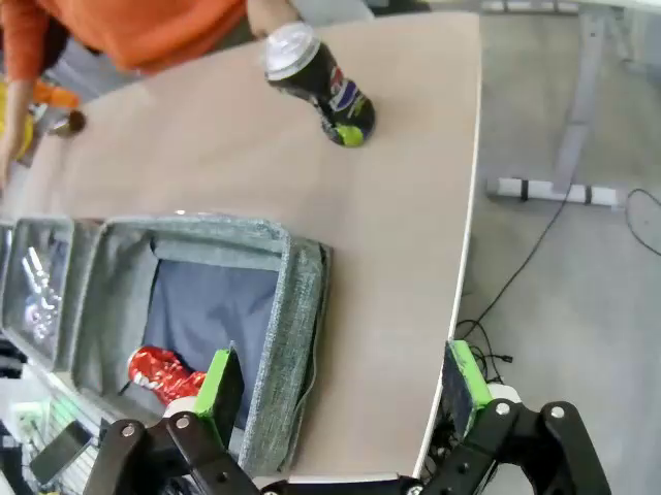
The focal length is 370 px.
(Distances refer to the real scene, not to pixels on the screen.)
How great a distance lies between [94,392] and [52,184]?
0.636m

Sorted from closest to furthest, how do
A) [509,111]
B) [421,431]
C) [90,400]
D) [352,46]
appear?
[421,431], [90,400], [352,46], [509,111]

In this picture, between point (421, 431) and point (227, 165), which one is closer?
point (421, 431)

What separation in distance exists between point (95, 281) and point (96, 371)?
0.114m

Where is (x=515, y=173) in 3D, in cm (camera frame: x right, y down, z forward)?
(66.9, -29.3, 122.8)

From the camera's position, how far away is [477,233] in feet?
4.009

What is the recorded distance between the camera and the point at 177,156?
50.2cm

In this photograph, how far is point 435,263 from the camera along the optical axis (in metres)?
0.305

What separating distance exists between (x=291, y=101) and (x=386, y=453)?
0.394 metres

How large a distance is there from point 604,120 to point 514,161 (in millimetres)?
438

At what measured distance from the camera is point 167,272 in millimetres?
430

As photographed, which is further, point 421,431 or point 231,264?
point 231,264

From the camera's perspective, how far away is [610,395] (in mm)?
883

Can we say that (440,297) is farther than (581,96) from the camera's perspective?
No

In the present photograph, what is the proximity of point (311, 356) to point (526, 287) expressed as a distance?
1.031m

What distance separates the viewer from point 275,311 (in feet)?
0.870

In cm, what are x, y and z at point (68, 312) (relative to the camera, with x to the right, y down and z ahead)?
(-34.3, 7.6, 40.1)

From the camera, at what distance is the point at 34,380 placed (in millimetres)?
753

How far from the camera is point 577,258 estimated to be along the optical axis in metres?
1.052

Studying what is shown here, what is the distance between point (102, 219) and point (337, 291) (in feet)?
1.491

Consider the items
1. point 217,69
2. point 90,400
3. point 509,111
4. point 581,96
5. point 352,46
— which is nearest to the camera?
point 90,400

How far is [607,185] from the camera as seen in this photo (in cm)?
105.8

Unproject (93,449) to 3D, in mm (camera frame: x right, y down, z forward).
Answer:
(-518, 424, 618)
